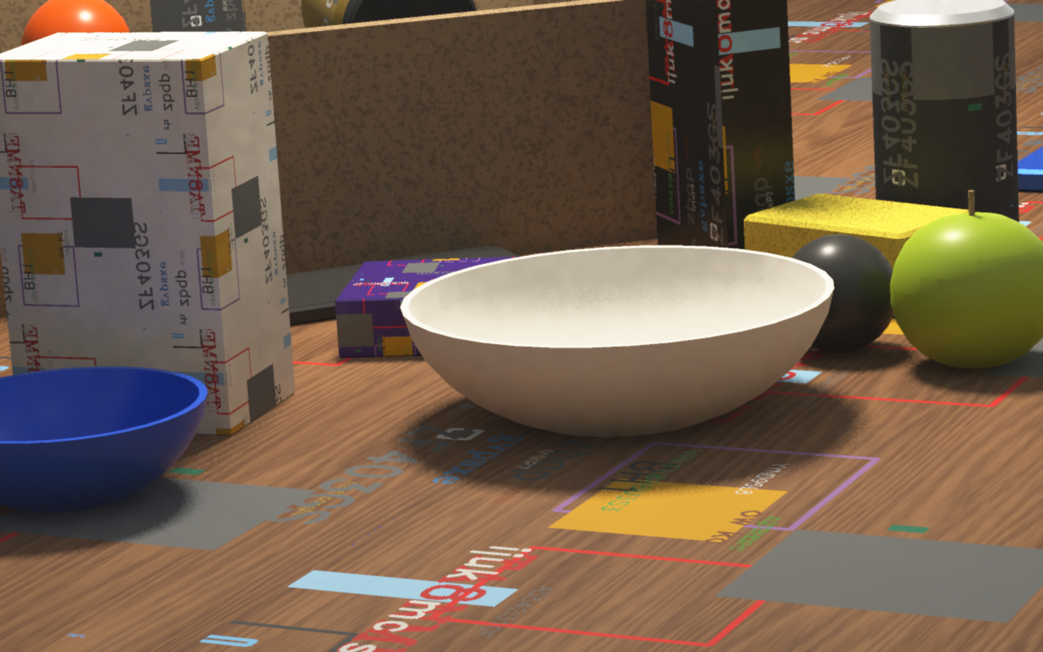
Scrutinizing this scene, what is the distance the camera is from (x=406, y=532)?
3.992 ft

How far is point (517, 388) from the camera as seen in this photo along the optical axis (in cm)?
128.8

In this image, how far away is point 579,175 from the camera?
1654 millimetres

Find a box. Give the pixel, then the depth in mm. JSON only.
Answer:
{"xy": [147, 213], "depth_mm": 1346}

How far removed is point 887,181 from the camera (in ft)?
5.105

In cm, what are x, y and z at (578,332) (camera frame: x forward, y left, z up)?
(141.8, -2.4, -0.3)

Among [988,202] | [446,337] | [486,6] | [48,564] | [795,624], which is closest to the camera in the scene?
[795,624]

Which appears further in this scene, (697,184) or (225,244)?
(697,184)

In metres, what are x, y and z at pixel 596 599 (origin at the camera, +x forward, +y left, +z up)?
(1.130, -0.025, -0.091)

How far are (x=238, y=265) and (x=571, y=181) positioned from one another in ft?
1.075

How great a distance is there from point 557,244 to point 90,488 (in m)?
0.459

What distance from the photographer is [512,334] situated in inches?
55.44

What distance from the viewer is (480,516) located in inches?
48.47

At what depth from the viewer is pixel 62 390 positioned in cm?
133.2

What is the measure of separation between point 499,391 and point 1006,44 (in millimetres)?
367

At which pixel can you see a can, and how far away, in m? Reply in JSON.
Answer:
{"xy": [945, 104], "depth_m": 1.530}

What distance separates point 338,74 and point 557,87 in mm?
110

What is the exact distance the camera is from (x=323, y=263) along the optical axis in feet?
5.336

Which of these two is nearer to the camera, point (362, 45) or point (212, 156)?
point (212, 156)
